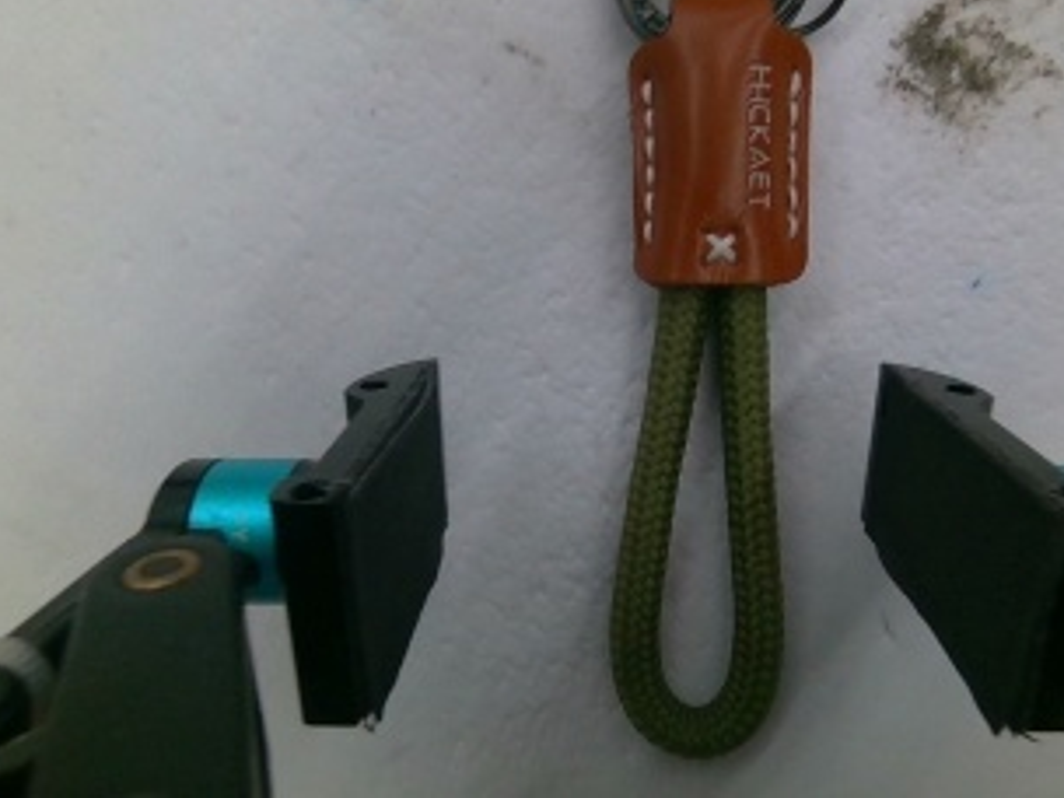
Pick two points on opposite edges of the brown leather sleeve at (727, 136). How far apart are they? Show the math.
Physical span ≈ 2.2 cm
Edges: (635, 136), (806, 136)
Span in pixels = 806 - 635 = 171 px
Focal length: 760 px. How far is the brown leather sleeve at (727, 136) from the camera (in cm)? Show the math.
Distance = focal length · physical span / span in pixels = 760 · 2.2 / 171 = 9.8 cm
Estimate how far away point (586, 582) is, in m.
0.113
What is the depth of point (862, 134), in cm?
10.8
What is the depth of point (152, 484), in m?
0.117
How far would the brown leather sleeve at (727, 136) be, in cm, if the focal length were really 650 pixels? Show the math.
Distance = focal length · physical span / span in pixels = 650 · 2.2 / 171 = 8.4 cm
